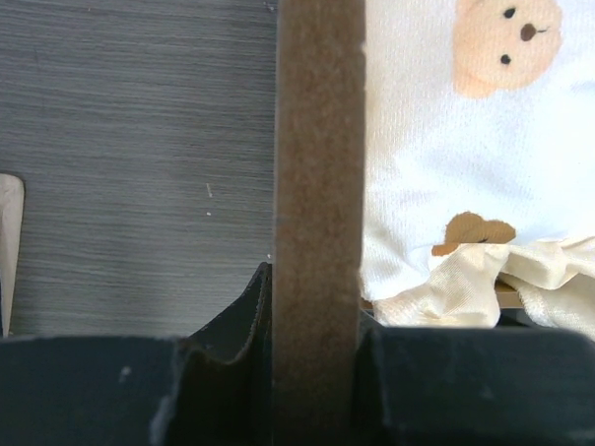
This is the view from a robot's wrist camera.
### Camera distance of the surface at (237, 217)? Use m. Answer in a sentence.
In this image, the depth of the surface at (237, 217) is roughly 0.295 metres.

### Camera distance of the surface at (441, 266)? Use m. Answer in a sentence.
In this image, the depth of the surface at (441, 266) is roughly 0.172 metres.

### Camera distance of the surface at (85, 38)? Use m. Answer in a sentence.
In this image, the depth of the surface at (85, 38) is roughly 0.282 metres.

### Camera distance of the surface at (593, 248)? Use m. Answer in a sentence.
In this image, the depth of the surface at (593, 248) is roughly 0.171 metres.

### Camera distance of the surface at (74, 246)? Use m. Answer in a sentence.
In this image, the depth of the surface at (74, 246) is roughly 0.289 metres.

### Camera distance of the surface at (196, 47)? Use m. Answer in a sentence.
In this image, the depth of the surface at (196, 47) is roughly 0.287 metres.

